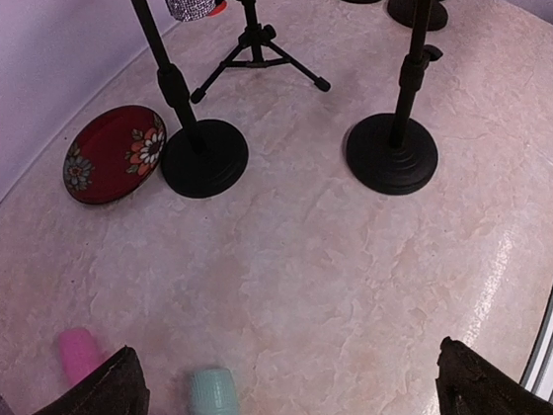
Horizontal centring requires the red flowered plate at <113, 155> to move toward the right.
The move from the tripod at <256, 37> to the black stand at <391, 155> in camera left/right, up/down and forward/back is 16.2 centimetres right, 16.5 centimetres down and 4.2 centimetres back.
